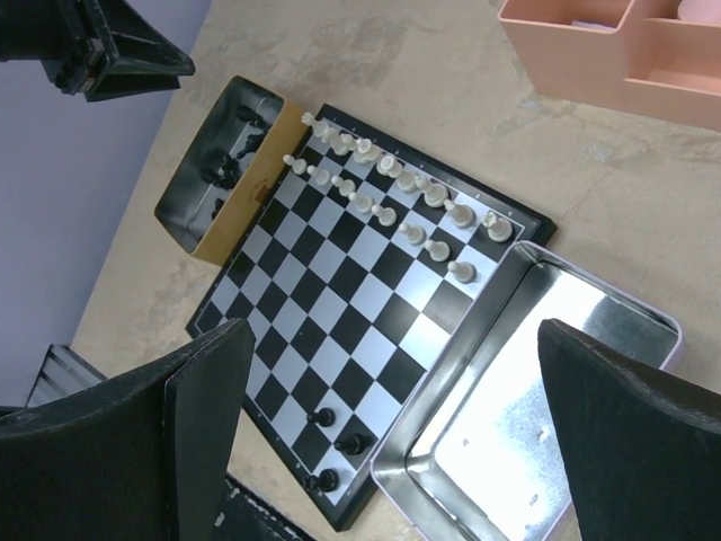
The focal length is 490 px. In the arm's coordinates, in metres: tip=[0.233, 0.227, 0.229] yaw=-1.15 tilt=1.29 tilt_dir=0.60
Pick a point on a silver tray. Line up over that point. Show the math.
Silver tray: pixel (468, 459)
Going straight down, the gripper lands at: (572, 395)
Error right in the image ≈ -0.077 m
Error up in the image ≈ -0.039 m
Image right, in the arm's axes = (cos(yaw), sin(yaw)) = (cos(-1.15), sin(-1.15)) = (0.408, -0.913)
Image up, in the arm's axes = (-sin(yaw), cos(yaw)) = (0.913, 0.408)
Move = error right × image right + error up × image up = -0.077 × (0.408, -0.913) + (-0.039) × (0.913, 0.408) = (-0.067, 0.054) m
Goal = tip + move = (0.233, 0.227) + (-0.067, 0.054) = (0.166, 0.281) m
Length of the move = √((-0.067)² + 0.054²) = 0.086 m
Lined up already (within 0.02 m)? 0.086 ≥ 0.02, so no
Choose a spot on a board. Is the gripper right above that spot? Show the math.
Board: pixel (352, 304)
Going straight down, the gripper lands at: (572, 395)
Error right in the image ≈ -0.167 m
Error up in the image ≈ 0.084 m
Image right, in the arm's axes = (cos(yaw), sin(yaw)) = (cos(-1.15), sin(-1.15)) = (0.408, -0.913)
Image up, in the arm's axes = (-sin(yaw), cos(yaw)) = (0.913, 0.408)
Move = error right × image right + error up × image up = -0.167 × (0.408, -0.913) + 0.084 × (0.913, 0.408) = (0.009, 0.187) m
Goal = tip + move = (0.233, 0.227) + (0.009, 0.187) = (0.242, 0.414) m
Length of the move = √(0.009² + 0.187²) = 0.187 m
Lined up (within 0.02 m)? 0.187 ≥ 0.02, so no
